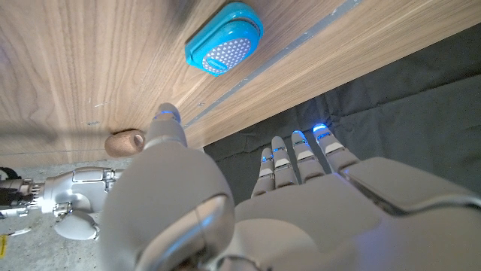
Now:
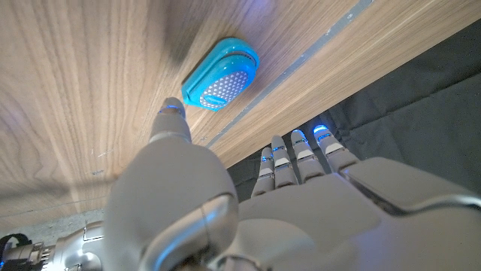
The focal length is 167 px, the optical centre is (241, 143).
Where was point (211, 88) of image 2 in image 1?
[214, 51]
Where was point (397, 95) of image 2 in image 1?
[390, 88]
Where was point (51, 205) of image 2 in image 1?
[43, 151]
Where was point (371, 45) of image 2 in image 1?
[373, 33]
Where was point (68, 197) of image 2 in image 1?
[61, 145]
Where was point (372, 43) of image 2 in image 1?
[374, 31]
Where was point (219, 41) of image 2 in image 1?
[228, 4]
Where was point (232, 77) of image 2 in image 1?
[236, 43]
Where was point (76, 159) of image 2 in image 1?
[73, 106]
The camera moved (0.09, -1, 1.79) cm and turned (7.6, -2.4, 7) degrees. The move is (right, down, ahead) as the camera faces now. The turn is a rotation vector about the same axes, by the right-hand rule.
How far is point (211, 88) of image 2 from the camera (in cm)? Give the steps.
Match in image 1: (214, 51)
Lens distortion: small, but non-square pixels can throw off triangulation
Depth ≈ 17.0 cm
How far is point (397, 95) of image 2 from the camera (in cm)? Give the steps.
Match in image 1: (390, 88)
Lens distortion: small
Corrected for the turn = (390, 88) rotated by (-7.6, 2.4, -7) degrees = (390, 92)
Parallax in x = 390 - 397 = -7 px, too small to triangulate
Depth ≈ 41.5 cm
